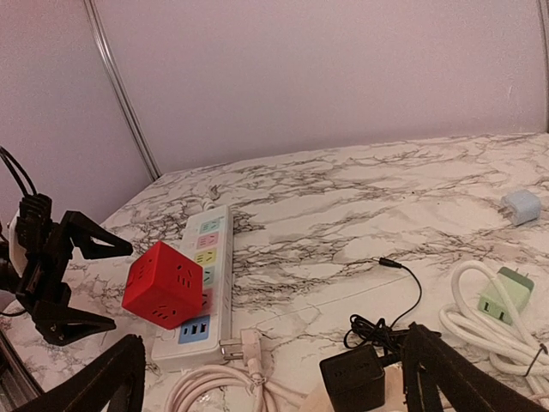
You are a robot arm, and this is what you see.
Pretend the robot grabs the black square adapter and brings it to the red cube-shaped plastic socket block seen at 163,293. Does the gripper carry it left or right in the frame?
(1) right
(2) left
2
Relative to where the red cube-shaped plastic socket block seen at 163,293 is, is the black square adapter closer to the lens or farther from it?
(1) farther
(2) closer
2
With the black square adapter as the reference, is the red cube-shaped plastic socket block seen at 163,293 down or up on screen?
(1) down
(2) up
2
